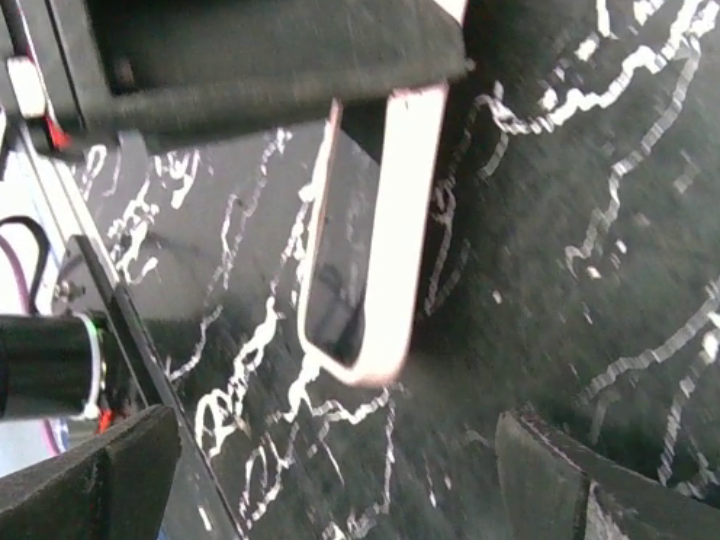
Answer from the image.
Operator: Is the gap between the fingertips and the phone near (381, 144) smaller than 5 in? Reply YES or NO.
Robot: YES
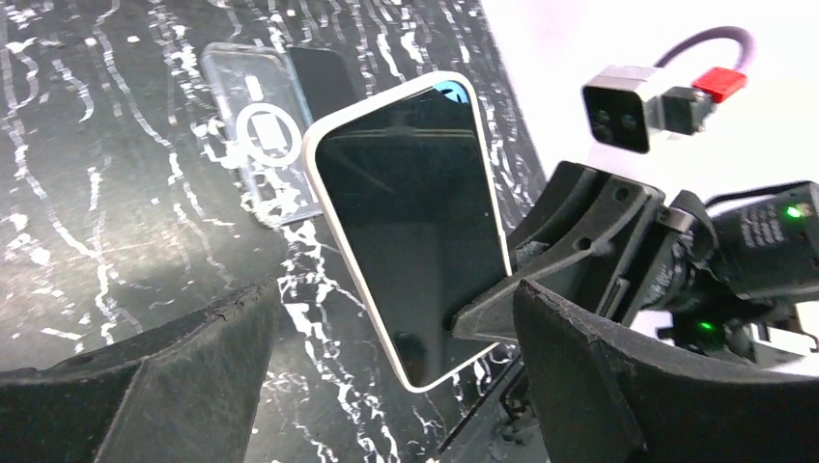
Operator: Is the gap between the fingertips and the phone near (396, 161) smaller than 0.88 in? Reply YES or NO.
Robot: NO
